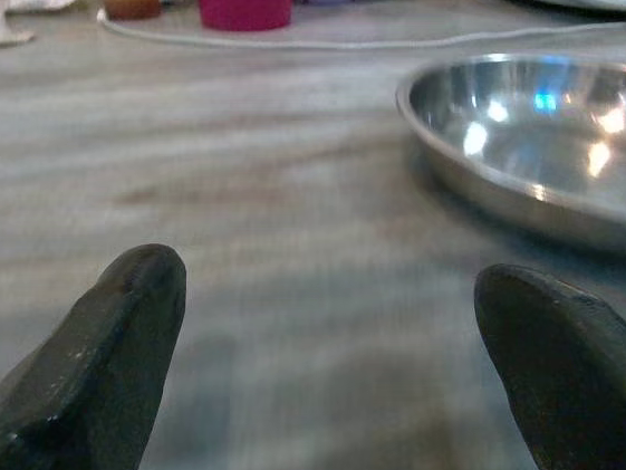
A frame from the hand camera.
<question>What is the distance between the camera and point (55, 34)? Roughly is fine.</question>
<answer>approx. 15 inches</answer>
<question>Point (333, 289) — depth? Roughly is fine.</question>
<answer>approx. 6 inches</answer>
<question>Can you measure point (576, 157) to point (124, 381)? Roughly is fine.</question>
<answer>approx. 8 inches</answer>
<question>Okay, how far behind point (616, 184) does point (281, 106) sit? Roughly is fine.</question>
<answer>approx. 3 inches</answer>
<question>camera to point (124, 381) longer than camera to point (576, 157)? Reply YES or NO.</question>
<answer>NO</answer>
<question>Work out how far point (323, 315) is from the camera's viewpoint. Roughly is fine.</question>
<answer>approx. 5 inches</answer>
